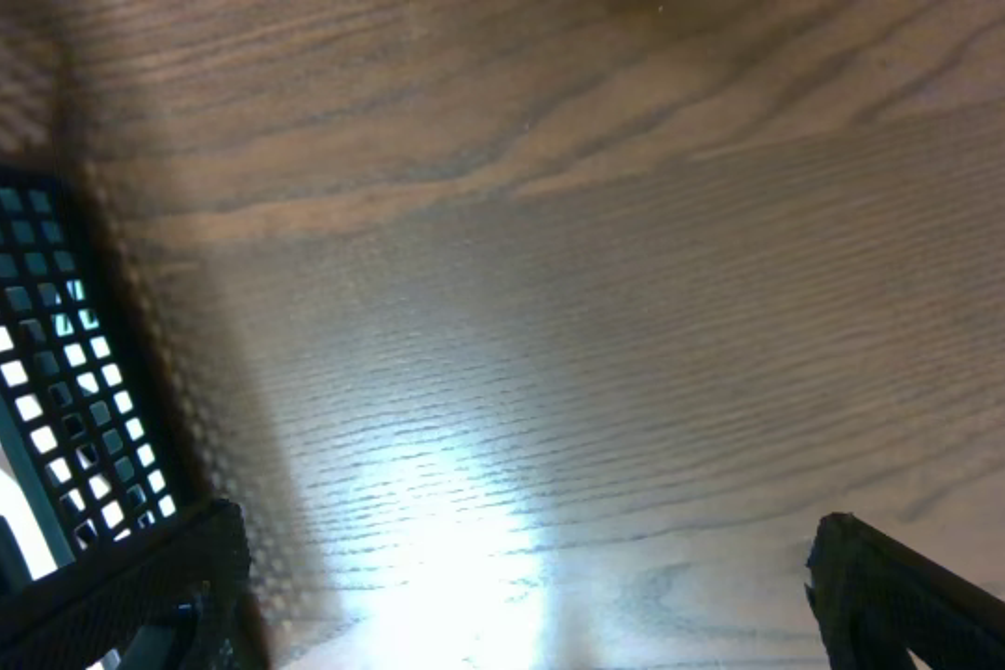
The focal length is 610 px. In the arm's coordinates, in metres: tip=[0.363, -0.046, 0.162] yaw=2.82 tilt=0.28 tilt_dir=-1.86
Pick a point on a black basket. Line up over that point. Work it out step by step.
Black basket: pixel (41, 352)
Spot straight below the gripper: (528, 352)
Gap right in the image ≈ -0.174 m
Gap up in the image ≈ 0.009 m
Image right, in the arm's axes = (cos(yaw), sin(yaw)) = (cos(2.82), sin(2.82)) = (-0.949, 0.316)
Image up, in the arm's axes = (-sin(yaw), cos(yaw)) = (-0.316, -0.949)
Move = gap right × image right + gap up × image up = -0.174 × (-0.949, 0.316) + 0.009 × (-0.316, -0.949) = (0.162, -0.064) m
Target = tip + move = (0.363, -0.046) + (0.162, -0.064) = (0.525, -0.110) m
Distance to move = √(0.162² + (-0.064)²) = 0.174 m
Lined up before the move (within 0.02 m)? 0.174 ≥ 0.02, so no
